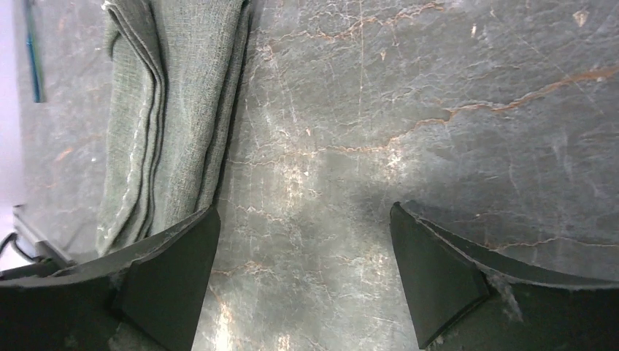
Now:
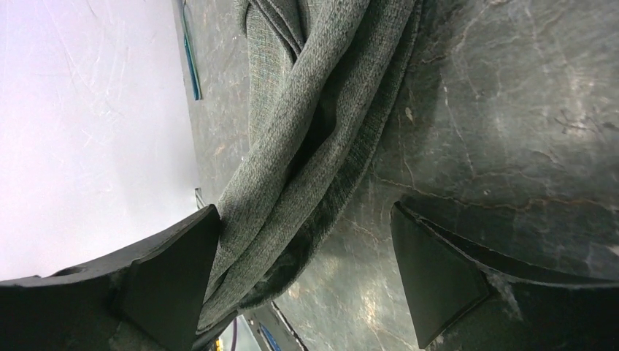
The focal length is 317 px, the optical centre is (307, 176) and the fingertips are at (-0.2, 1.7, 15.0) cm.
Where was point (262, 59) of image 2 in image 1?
[125, 78]
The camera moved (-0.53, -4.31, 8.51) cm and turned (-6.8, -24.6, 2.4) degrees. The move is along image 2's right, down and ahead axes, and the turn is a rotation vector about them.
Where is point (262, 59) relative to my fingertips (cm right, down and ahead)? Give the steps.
Same point in image 1: (125, 78)
Lens distortion: small
Without the rotation = (125, 78) rotated by (6.8, 24.6, -2.4) degrees = (270, 56)
Parallax in x = 270 − 262 = 8 px, too small to triangulate
Depth by eye ≈ 23.6 cm
Right of the camera = (x − centre x) × depth / focal length = (262 − 307) × 23.6 / 317 = -3.4 cm
Down from the camera = (y − centre y) × depth / focal length = (59 − 176) × 23.6 / 317 = -8.7 cm
From the fingertips = (right, down, depth) − fingertips = (-3.4, -8.7, 23.6) − (-0.2, 1.7, 15.0) = (-3.2, -10.4, 8.6) cm
Would the fingertips close on that exact spot? no
